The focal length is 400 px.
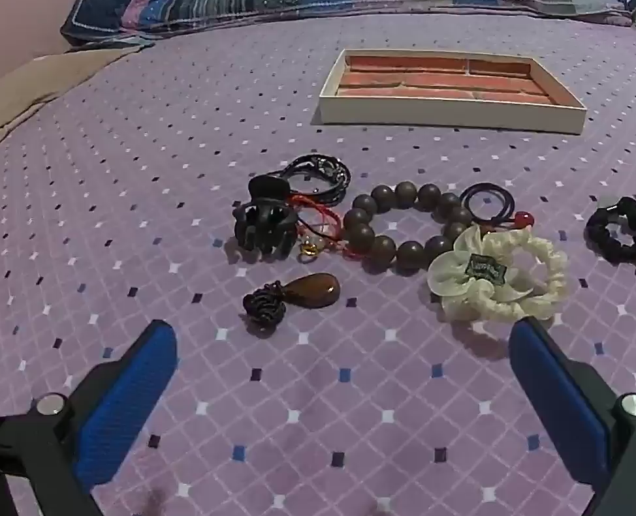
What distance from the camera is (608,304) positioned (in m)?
0.218

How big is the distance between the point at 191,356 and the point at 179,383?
20mm

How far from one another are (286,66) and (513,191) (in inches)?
20.43

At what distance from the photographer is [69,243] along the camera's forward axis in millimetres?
320

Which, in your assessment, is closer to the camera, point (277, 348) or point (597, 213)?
point (277, 348)

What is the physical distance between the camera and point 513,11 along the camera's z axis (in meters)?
1.024

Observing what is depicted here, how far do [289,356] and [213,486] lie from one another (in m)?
0.091

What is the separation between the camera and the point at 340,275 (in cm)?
27.3

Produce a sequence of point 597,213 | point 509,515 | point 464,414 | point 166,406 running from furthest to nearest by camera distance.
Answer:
point 597,213 > point 166,406 > point 464,414 > point 509,515

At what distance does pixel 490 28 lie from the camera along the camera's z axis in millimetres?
862

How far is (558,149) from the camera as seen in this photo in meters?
0.370

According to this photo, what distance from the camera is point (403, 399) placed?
208 mm

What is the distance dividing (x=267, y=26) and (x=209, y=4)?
10.72 inches

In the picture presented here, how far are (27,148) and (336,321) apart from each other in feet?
2.025

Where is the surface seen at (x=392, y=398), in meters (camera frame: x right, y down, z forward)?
(0.040, 0.078, 0.210)

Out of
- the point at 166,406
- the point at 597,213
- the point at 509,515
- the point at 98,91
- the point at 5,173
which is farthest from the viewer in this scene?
the point at 98,91

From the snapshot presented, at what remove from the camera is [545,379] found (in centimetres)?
8.3

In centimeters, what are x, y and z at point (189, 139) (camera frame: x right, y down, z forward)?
(-16.0, -14.2, 46.3)

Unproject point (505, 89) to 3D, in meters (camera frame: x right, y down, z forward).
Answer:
(0.280, -0.246, 0.517)

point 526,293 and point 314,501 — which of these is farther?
point 526,293

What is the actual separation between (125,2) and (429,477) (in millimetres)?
1672

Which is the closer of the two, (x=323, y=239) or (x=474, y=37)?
(x=323, y=239)

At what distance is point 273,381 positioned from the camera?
0.225 m
